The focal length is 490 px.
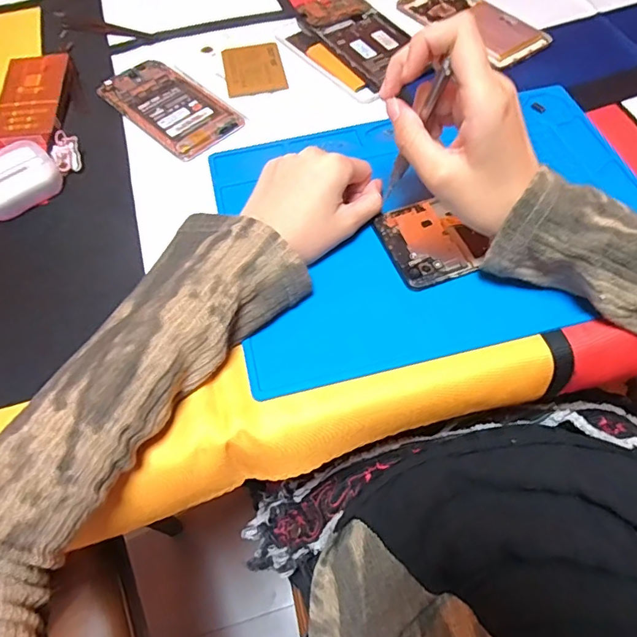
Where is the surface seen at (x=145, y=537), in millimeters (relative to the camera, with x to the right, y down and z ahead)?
(-320, 406, 913)

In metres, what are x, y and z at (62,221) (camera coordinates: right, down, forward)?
(-0.201, -0.077, 0.388)

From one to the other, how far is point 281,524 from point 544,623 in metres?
0.237

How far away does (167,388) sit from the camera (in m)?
0.278

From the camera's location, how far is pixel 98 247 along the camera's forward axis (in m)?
0.370

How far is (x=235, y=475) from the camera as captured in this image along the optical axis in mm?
318

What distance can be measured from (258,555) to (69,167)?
0.361 meters

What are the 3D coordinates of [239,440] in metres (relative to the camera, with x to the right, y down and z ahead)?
(-0.047, 0.073, 0.293)

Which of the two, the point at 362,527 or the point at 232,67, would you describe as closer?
the point at 362,527

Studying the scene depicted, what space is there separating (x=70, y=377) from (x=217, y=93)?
1.004ft

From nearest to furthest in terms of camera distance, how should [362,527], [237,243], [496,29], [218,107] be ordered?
1. [237,243]
2. [362,527]
3. [218,107]
4. [496,29]

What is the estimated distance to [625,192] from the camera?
382 millimetres

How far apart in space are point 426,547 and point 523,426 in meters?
0.117

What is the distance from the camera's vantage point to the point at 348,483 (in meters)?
0.392

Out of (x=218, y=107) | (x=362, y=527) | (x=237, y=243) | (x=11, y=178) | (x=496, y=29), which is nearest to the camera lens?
(x=237, y=243)

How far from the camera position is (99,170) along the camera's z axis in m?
0.416

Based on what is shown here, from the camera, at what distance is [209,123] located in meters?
0.433

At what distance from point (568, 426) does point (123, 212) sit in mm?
388

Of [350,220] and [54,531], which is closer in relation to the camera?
[54,531]

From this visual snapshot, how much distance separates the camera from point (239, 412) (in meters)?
0.298

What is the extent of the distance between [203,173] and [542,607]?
0.380 m

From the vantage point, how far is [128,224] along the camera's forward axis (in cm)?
38.0

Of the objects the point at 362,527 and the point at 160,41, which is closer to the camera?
the point at 362,527
